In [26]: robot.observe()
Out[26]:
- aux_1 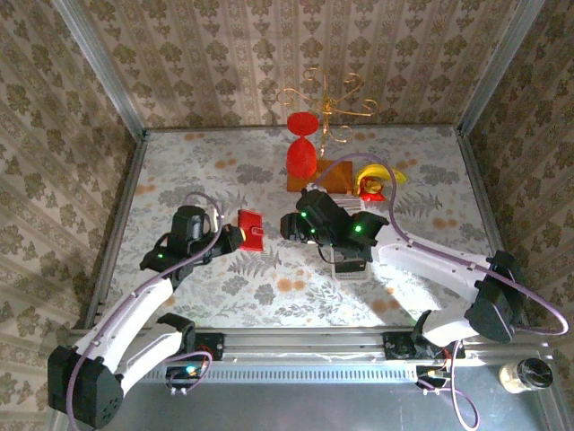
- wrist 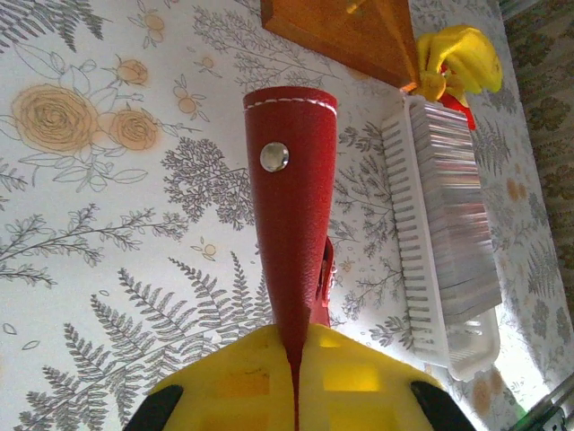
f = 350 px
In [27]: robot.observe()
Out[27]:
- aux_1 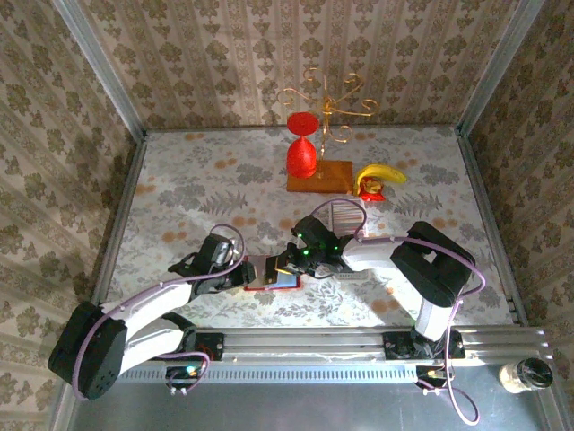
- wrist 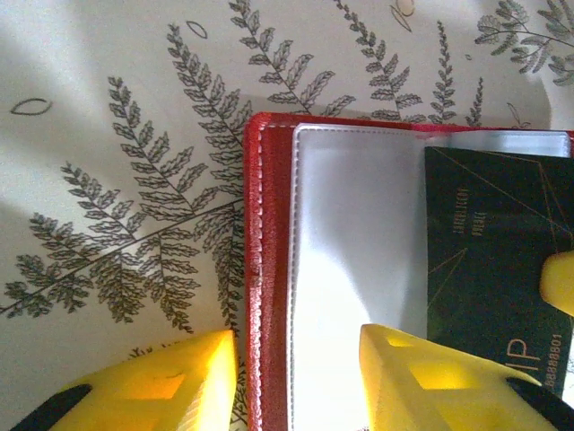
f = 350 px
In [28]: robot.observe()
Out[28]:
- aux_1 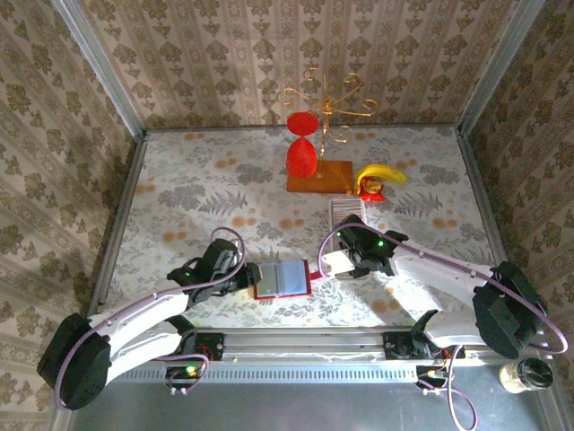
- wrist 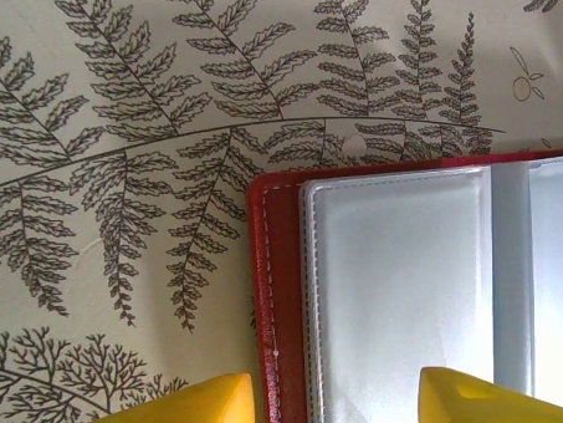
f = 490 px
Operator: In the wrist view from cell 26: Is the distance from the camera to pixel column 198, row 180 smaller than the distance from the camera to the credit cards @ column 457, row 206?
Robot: Yes.
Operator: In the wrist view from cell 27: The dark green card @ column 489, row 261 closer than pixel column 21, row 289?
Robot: No.
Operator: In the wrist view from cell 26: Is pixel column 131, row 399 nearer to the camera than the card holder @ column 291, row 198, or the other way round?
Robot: card holder @ column 291, row 198
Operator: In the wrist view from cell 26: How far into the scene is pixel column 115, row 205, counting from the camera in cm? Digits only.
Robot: 20.5
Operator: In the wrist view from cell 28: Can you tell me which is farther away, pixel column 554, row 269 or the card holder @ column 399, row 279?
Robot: pixel column 554, row 269
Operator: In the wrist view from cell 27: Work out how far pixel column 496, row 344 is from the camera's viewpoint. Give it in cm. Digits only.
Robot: 11.3
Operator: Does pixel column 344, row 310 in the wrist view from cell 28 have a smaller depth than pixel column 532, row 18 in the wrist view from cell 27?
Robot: Yes.
